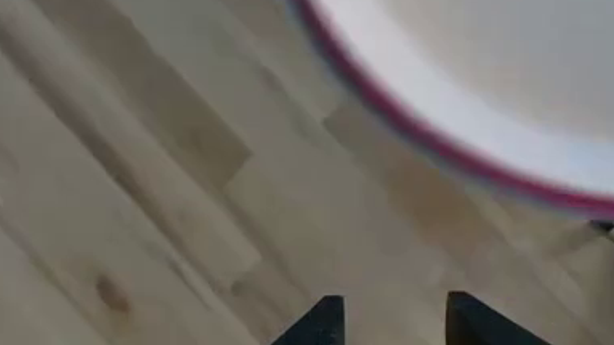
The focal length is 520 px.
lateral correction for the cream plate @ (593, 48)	right
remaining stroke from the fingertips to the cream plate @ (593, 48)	35 mm
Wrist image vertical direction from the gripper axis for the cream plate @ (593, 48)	up
